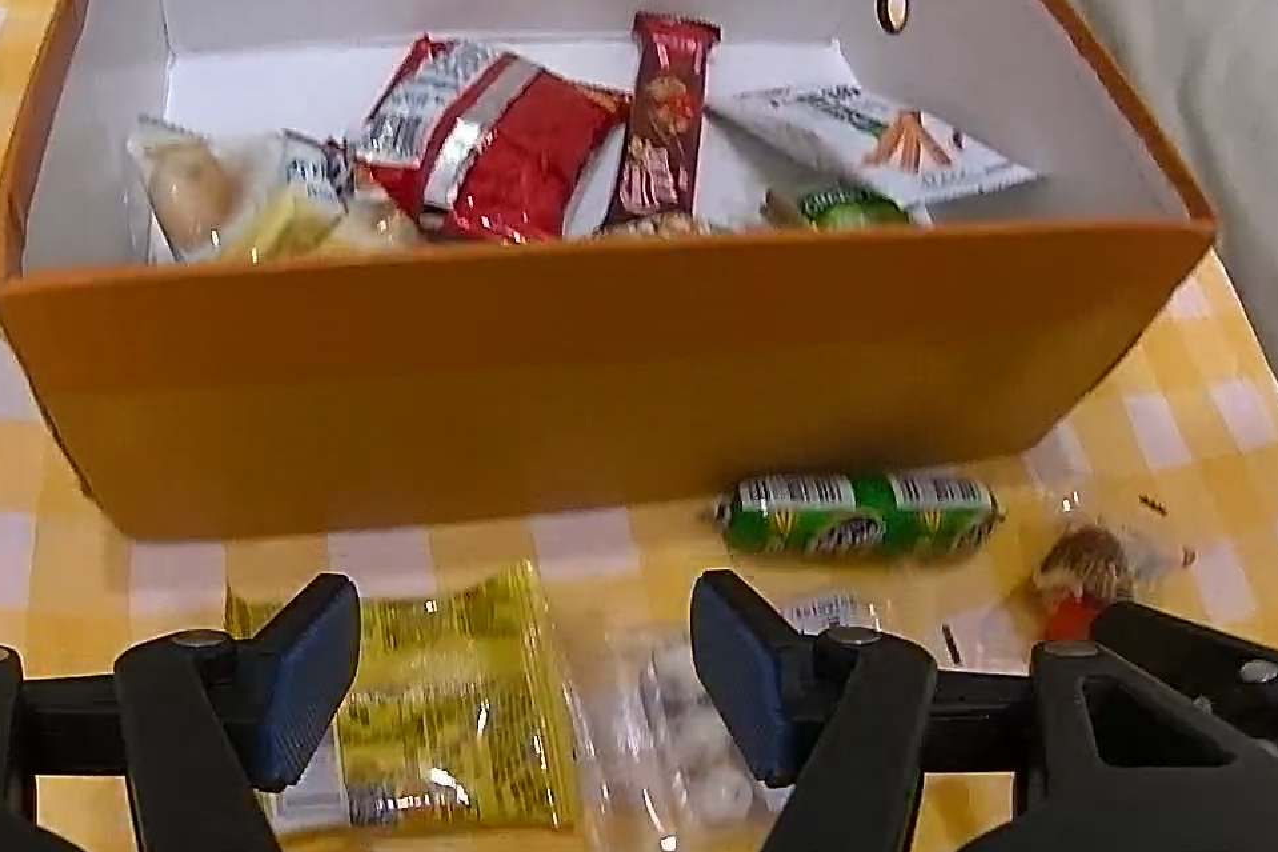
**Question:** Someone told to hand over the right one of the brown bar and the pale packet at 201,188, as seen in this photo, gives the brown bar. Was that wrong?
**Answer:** No

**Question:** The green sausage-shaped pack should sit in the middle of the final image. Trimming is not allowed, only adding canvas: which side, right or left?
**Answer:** Right

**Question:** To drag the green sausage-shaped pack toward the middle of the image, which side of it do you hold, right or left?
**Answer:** Left

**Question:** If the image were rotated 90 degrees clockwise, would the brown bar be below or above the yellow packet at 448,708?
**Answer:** Below

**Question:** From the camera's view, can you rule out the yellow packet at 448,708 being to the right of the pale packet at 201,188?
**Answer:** No

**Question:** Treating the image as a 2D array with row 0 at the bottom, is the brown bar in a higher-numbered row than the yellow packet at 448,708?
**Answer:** Yes

